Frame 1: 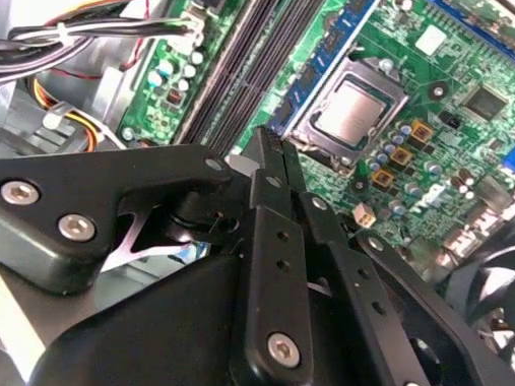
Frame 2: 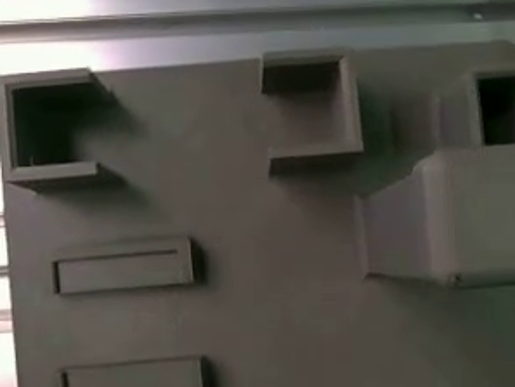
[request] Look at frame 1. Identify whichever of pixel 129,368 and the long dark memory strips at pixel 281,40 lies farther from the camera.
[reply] the long dark memory strips at pixel 281,40
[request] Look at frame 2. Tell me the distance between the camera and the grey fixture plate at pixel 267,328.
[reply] 0.274 meters
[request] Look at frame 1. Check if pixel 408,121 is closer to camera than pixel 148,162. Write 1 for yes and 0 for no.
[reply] 0
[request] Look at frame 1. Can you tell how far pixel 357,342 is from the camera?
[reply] 0.081 meters
